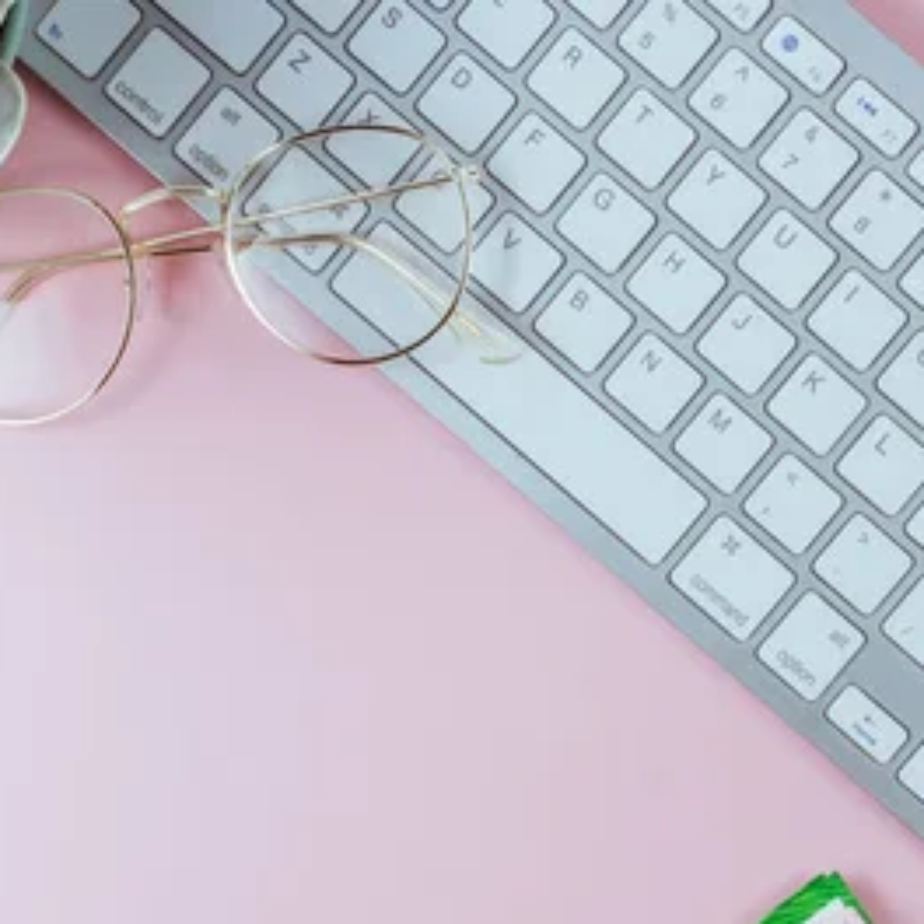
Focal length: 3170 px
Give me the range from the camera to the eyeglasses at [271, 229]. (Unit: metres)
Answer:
0.652 metres
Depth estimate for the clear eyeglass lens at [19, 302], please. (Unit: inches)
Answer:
26.5 inches
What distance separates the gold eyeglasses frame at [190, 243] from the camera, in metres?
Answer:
0.663 metres
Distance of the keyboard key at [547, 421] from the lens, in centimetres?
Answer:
65.2 centimetres
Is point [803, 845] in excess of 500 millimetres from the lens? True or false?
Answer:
true
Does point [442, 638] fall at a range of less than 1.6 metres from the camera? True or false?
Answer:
true
